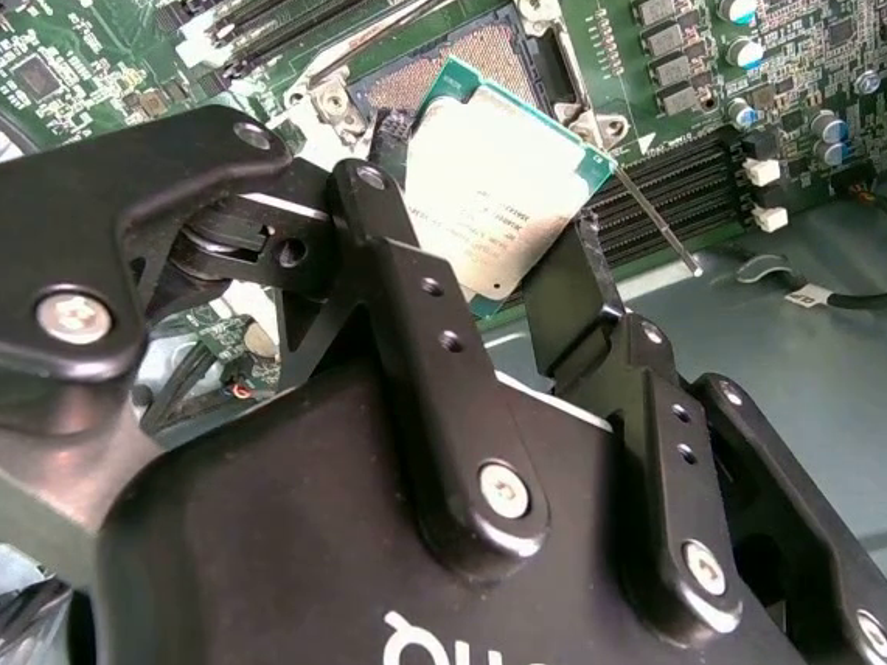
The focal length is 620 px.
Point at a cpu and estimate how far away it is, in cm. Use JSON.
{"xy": [505, 187], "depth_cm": 14.7}
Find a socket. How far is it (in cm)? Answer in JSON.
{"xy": [500, 53], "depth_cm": 19.7}
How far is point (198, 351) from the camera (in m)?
0.289
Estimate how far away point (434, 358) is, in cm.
7.9
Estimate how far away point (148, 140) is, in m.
0.089
